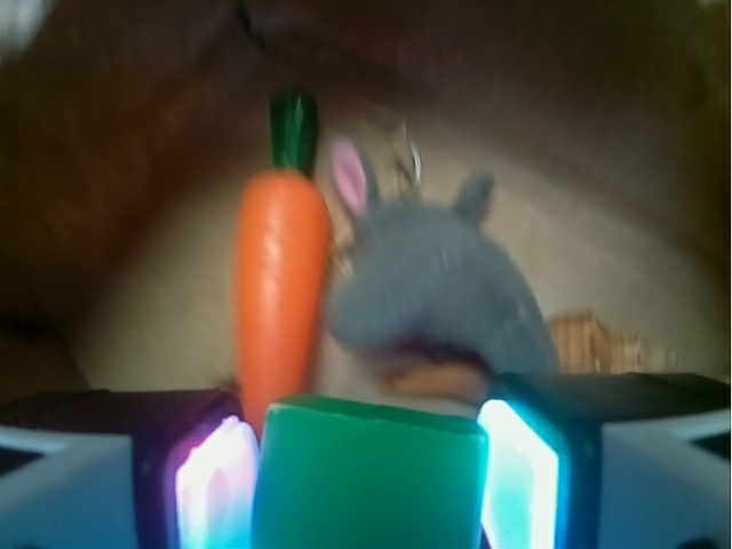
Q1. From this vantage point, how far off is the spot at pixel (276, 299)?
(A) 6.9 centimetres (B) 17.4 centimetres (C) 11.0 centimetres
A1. (C) 11.0 centimetres

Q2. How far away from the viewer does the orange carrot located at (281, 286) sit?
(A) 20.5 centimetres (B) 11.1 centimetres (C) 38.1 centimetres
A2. (B) 11.1 centimetres

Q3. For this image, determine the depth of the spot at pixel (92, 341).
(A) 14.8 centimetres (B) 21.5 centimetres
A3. (A) 14.8 centimetres

